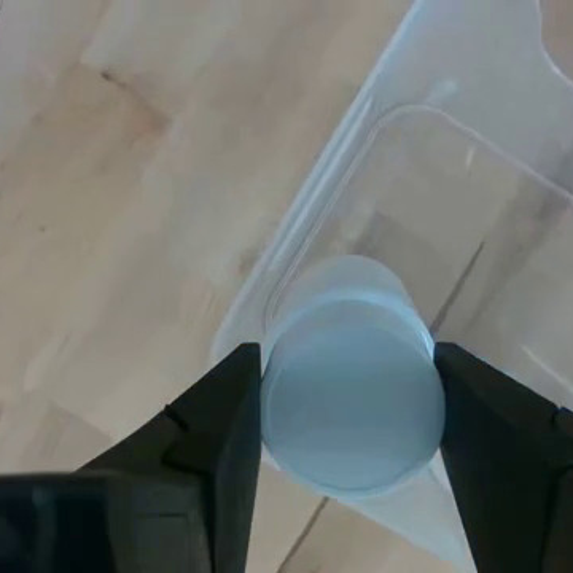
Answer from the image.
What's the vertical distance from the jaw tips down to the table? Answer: 10.4 centimetres
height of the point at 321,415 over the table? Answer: 11.7 centimetres
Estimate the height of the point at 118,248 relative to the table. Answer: 0.0 centimetres
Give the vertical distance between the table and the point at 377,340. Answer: 11.9 centimetres
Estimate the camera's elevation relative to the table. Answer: 21.1 centimetres
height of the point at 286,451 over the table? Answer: 11.7 centimetres
